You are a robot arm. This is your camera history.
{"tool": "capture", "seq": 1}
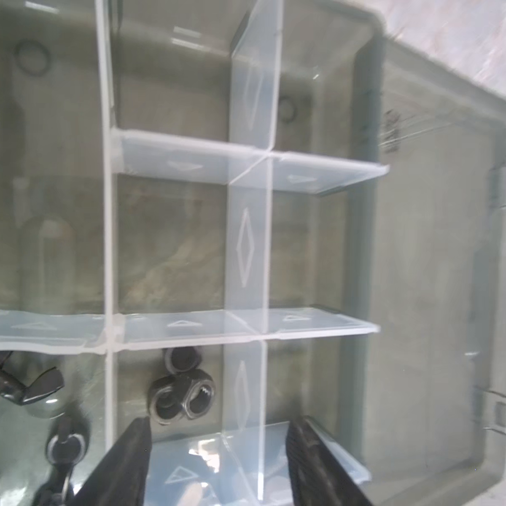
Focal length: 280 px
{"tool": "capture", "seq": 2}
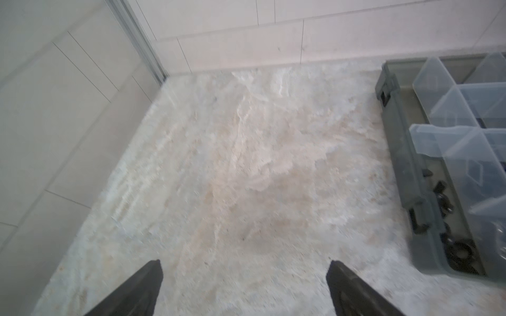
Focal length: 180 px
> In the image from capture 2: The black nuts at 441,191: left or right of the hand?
right
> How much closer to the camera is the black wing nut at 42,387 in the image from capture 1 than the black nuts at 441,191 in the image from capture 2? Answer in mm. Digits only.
82
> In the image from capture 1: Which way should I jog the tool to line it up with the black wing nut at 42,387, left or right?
left
